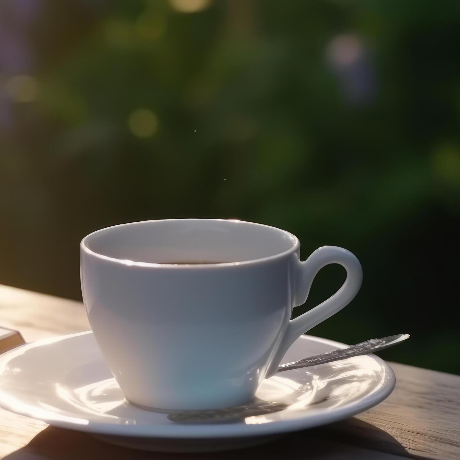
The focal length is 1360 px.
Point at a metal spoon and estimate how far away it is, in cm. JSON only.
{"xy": [272, 405], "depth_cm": 51.6}
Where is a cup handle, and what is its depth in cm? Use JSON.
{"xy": [324, 306], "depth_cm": 53.5}
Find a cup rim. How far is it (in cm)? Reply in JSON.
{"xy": [190, 266], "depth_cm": 49.0}
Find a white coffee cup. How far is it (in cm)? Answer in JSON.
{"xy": [199, 305], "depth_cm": 49.5}
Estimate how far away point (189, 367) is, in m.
0.51
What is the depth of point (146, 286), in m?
0.50
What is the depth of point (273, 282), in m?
0.51
